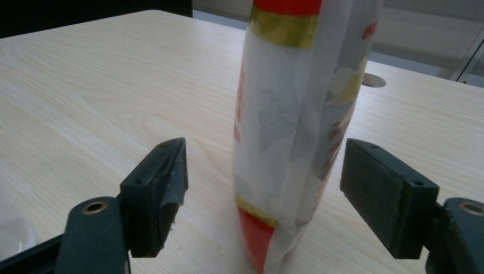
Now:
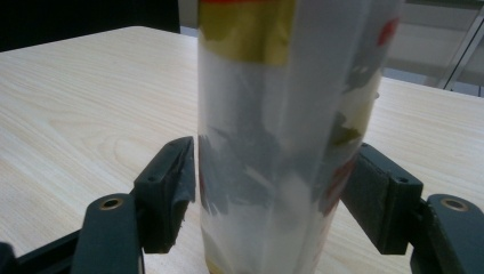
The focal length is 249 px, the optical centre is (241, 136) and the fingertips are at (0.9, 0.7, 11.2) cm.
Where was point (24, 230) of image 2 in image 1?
[75, 184]
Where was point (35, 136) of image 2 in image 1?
[73, 110]
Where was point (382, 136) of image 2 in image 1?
[385, 120]
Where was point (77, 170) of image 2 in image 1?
[112, 140]
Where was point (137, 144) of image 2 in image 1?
[163, 119]
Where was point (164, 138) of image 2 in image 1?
[187, 116]
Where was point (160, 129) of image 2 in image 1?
[182, 107]
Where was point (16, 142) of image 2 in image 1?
[58, 114]
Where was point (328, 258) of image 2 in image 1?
[328, 217]
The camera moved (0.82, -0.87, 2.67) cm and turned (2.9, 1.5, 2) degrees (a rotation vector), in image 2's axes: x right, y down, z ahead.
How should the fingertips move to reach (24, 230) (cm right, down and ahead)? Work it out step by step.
Same point in image 1: (75, 184)
Lens distortion: small
Corrected for the turn = (75, 184) rotated by (-2.9, -1.5, -2) degrees = (65, 204)
Shift in x = 65 - 24 = 41 px
Pixels from centre = 65 - 241 = -176 px
Depth = (focal length * move right - pixels from centre * move ahead) / shift = (249 * 0.82 - (-176) * 2.67) / 41 = (204.18 - (-469.92)) / 41 = 674.1 / 41 = 16.4 cm
Right of the camera = (x - centre x) * depth / focal length = (24 - 241) * 16.4 / 249 = -14.3 cm
Down from the camera = (y - centre y) * depth / focal length = (230 - 136) * 16.4 / 249 = 6.2 cm
Offset = (right, down, depth) - fingertips = (-14.3, 6.2, 16.4) - (0.9, 0.7, 11.2) = (-15.2, 5.5, 5.2) cm
If I closed now, would that point be between the fingertips? no
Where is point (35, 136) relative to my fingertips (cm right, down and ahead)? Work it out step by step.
Same point in image 1: (73, 110)
Lens distortion: small
Corrected for the turn = (73, 110) rotated by (-2.9, -1.5, -2) degrees = (63, 128)
Shift in x = 63 - 35 = 28 px
Pixels from centre = 63 - 241 = -178 px
Depth = (focal length * move right - pixels from centre * move ahead) / shift = (249 * 0.82 - (-178) * 2.67) / 28 = (204.18 - (-475.26)) / 28 = 679.44 / 28 = 24.3 cm
Right of the camera: about -20.3 cm
Down from the camera: about -0.1 cm
Offset = (right, down, depth) - fingertips = (-20.3, -0.1, 24.3) - (0.9, 0.7, 11.2) = (-21.2, -0.8, 13.1) cm
If I closed now, would that point be between the fingertips? no
